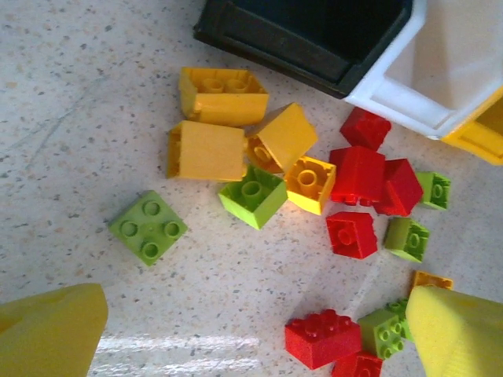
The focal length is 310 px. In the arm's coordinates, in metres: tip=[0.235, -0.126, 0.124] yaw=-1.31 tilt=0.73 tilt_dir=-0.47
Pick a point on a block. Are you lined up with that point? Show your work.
Block: at (149, 227)
Where the gripper would land if lowered straight down: (171, 253)
Error right in the image ≈ -0.013 m
Error up in the image ≈ 0.016 m
Image right, in the arm's axes = (cos(yaw), sin(yaw)) = (cos(-1.31), sin(-1.31)) = (0.258, -0.966)
Image up, in the arm's axes = (-sin(yaw), cos(yaw)) = (0.966, 0.258)
Move = error right * image right + error up * image up = -0.013 * (0.258, -0.966) + 0.016 * (0.966, 0.258) = (0.012, 0.017) m
Target = tip + move = (0.235, -0.126) + (0.012, 0.017) = (0.247, -0.109) m
Distance to move = sqrt(0.012^2 + 0.017^2) = 0.021 m
Lined up (within 0.02 m)? 0.021 >= 0.02, so no
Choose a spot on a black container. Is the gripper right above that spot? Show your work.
Black container: at (287, 27)
Where the gripper would land if lowered straight down: (171, 253)
Error right in the image ≈ 0.061 m
Error up in the image ≈ 0.138 m
Image right, in the arm's axes = (cos(yaw), sin(yaw)) = (cos(-1.31), sin(-1.31)) = (0.258, -0.966)
Image up, in the arm's axes = (-sin(yaw), cos(yaw)) = (0.966, 0.258)
Move = error right * image right + error up * image up = 0.061 * (0.258, -0.966) + 0.138 * (0.966, 0.258) = (0.149, -0.023) m
Target = tip + move = (0.235, -0.126) + (0.149, -0.023) = (0.384, -0.149) m
Distance to move = sqrt(0.149^2 + (-0.023)^2) = 0.151 m
Lined up (within 0.02 m)? 0.151 >= 0.02, so no
